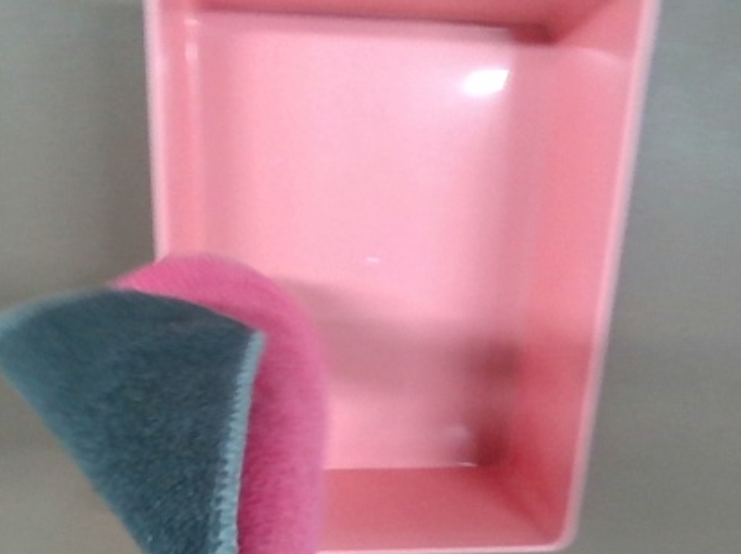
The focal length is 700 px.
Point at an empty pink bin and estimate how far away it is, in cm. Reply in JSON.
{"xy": [420, 217], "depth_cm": 45.1}
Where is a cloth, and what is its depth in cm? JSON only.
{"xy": [167, 432], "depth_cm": 14.8}
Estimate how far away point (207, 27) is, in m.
0.41
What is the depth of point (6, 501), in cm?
48.5
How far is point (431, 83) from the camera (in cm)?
42.6
